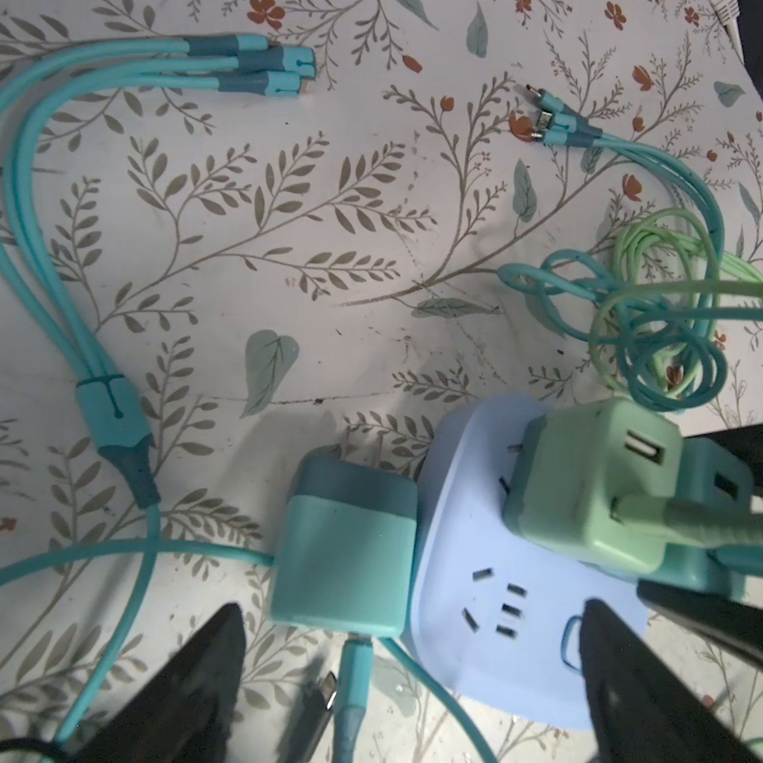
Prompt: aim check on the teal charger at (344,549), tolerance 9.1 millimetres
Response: nope

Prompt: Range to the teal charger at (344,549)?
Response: about 129 millimetres

